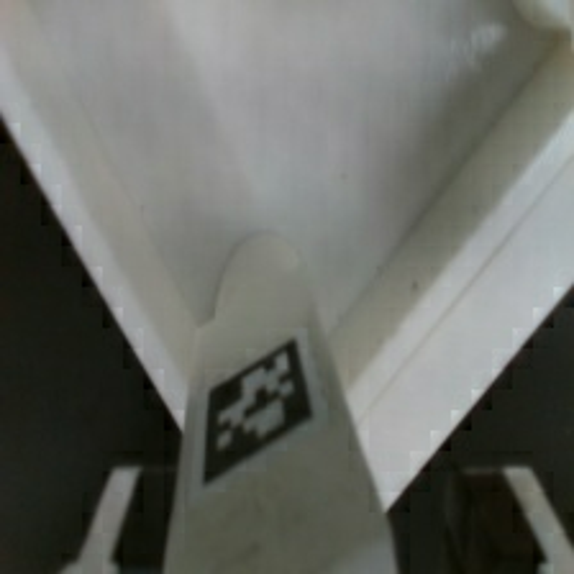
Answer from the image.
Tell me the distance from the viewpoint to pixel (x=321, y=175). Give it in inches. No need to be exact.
~5 inches
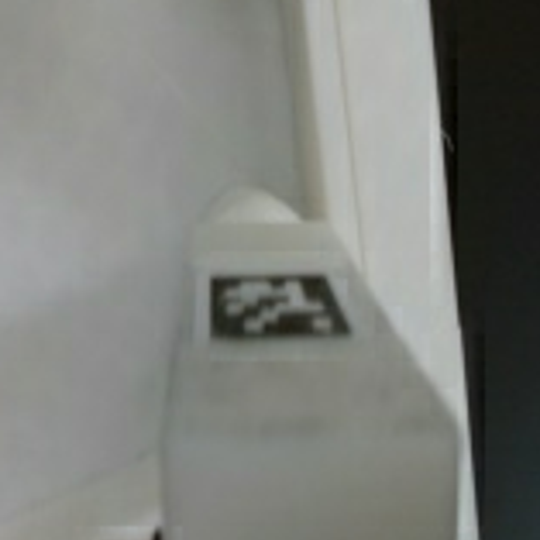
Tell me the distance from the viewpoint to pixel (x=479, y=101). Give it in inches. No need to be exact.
~6 inches
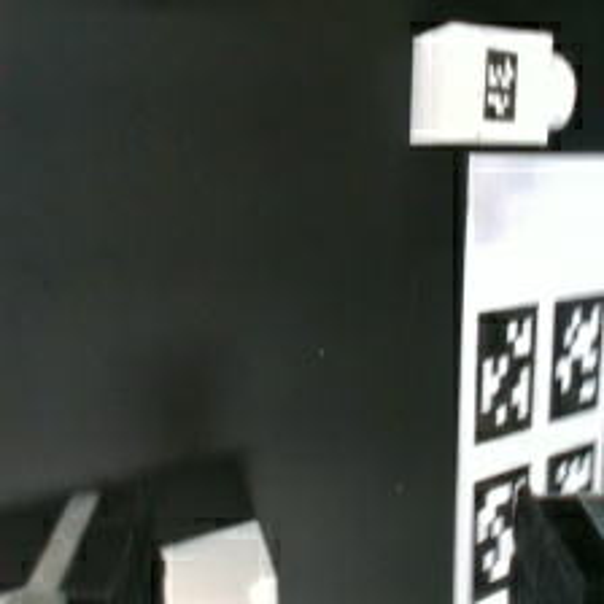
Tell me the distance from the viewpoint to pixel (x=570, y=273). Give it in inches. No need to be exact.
~11 inches
